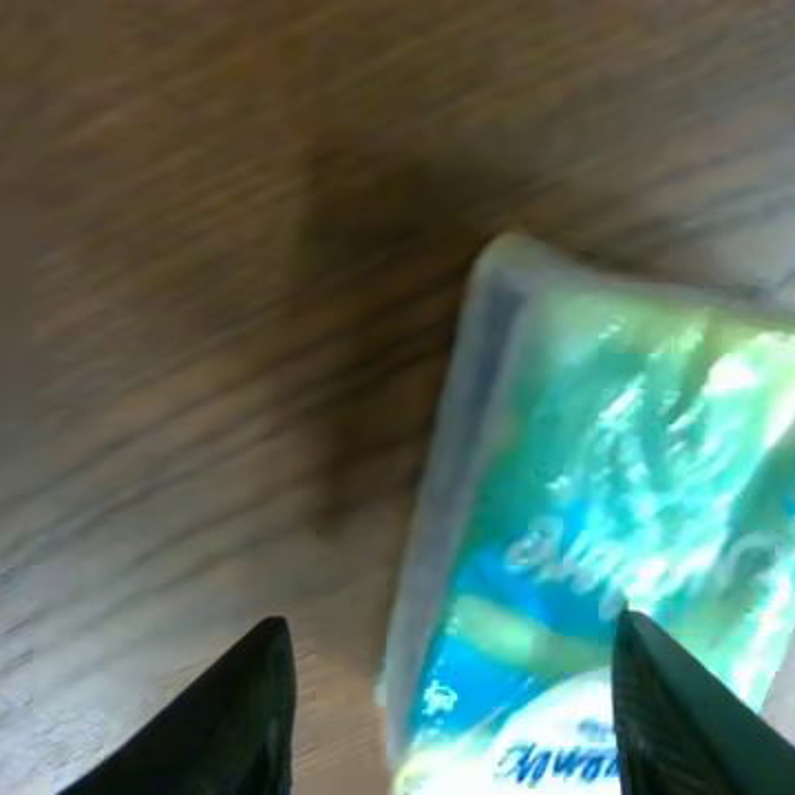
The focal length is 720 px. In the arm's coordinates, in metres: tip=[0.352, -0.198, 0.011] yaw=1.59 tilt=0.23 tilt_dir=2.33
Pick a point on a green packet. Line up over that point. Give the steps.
Green packet: pixel (661, 418)
Where the gripper would land: (446, 632)
Error right in the image: about 0.029 m
Error up in the image: about 0.030 m
Image right, in the arm's axes = (cos(yaw), sin(yaw)) = (cos(1.59), sin(1.59)) = (-0.019, 1.000)
Image up, in the arm's axes = (-sin(yaw), cos(yaw)) = (-1.000, -0.019)
Move = error right * image right + error up * image up = 0.029 * (-0.019, 1.000) + 0.030 * (-1.000, -0.019) = (-0.031, 0.028) m
Goal = tip + move = (0.352, -0.198) + (-0.031, 0.028) = (0.321, -0.170) m
Length of the move = sqrt((-0.031)^2 + 0.028^2) = 0.042 m
Lined up before the move (within 0.02 m)? 0.042 >= 0.02, so no
